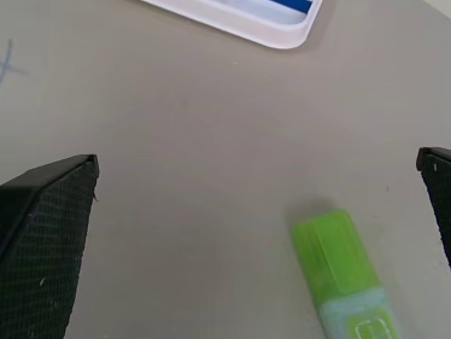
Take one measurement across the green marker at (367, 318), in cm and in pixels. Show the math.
True size ≈ 2.5 cm
Edge pixels: (328, 335), (390, 309)
Size in pixels = sqrt((390 - 328)^2 + (335 - 309)^2) = 67 px
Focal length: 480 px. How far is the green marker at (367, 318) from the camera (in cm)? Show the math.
Distance = focal length * true size / size in pixels = 480 * 2.5 / 67 = 17.9 cm
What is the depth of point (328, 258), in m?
0.19
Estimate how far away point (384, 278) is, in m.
0.20
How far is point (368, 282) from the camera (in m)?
0.18
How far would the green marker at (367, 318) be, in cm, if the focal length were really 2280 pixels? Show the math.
Distance = focal length * true size / size in pixels = 2280 * 2.5 / 67 = 85.1 cm
